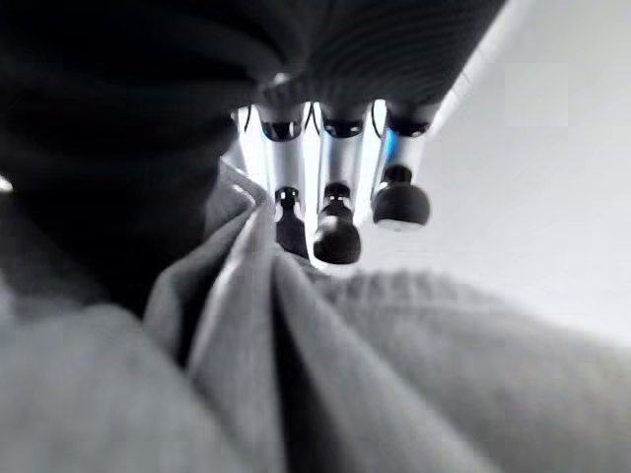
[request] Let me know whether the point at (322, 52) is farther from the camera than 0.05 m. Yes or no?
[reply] yes
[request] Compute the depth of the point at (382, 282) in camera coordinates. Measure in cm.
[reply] 8.2 cm
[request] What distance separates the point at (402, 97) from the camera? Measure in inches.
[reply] 3.7 in
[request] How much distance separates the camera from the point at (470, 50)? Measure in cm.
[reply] 7.6 cm
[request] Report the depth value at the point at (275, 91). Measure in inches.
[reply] 3.7 in
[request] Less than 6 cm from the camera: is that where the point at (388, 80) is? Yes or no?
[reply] no
